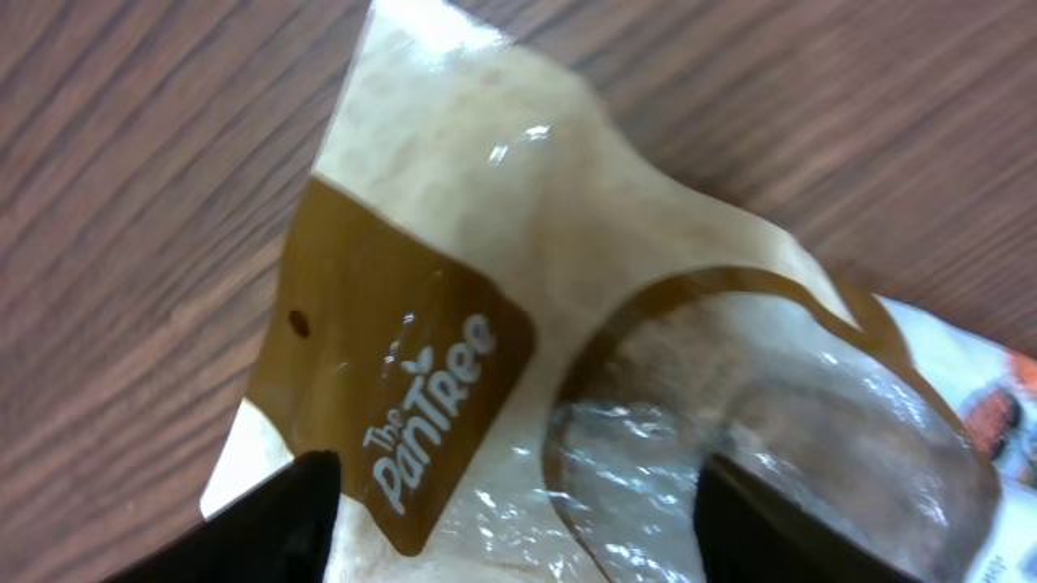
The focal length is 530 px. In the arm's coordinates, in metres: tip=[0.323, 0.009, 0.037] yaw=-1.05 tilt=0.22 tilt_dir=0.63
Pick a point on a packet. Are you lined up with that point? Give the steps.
Packet: pixel (556, 331)
Going straight down, the gripper lands at: (518, 388)
Gap right in the picture ≈ 0.010 m
Gap up in the picture ≈ 0.015 m
Picture right, in the arm's axes = (cos(yaw), sin(yaw)) = (cos(-1.05), sin(-1.05)) = (0.498, -0.867)
Picture up, in the arm's axes = (-sin(yaw), cos(yaw)) = (0.867, 0.498)
Move = gap right × picture right + gap up × picture up = 0.010 × (0.498, -0.867) + 0.015 × (0.867, 0.498) = (0.018, -0.001) m
New position = tip + move = (0.323, 0.009) + (0.018, -0.001) = (0.341, 0.008) m
Distance to move = √(0.018² + (-0.001)²) = 0.018 m
Lined up (within 0.02 m)? 0.018 < 0.02, so yes
